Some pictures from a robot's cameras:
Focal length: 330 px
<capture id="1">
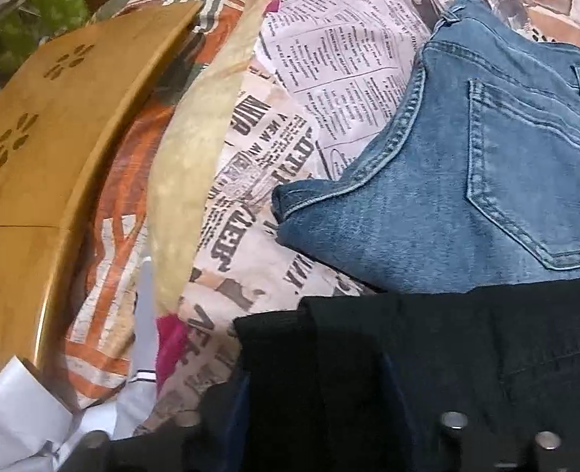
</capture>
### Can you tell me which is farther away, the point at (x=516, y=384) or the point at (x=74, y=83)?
point at (x=74, y=83)

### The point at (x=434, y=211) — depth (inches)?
5.9

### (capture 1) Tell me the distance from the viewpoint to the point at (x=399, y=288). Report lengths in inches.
5.5

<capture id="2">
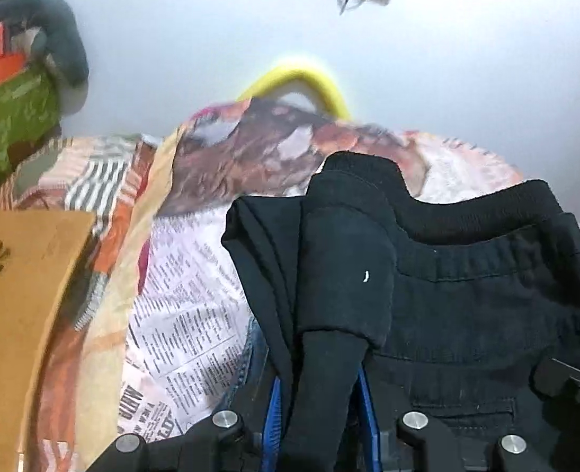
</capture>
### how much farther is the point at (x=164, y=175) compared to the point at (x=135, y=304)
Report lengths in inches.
7.0

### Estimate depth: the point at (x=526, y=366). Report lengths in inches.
4.6

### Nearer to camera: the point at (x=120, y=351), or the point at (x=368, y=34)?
point at (x=120, y=351)

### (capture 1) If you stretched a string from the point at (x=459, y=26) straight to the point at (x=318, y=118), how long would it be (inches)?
6.2

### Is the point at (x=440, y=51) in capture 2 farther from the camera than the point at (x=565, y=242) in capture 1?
Yes

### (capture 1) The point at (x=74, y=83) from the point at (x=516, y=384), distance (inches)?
17.4

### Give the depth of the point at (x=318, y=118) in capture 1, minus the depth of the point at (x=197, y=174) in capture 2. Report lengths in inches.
-9.4

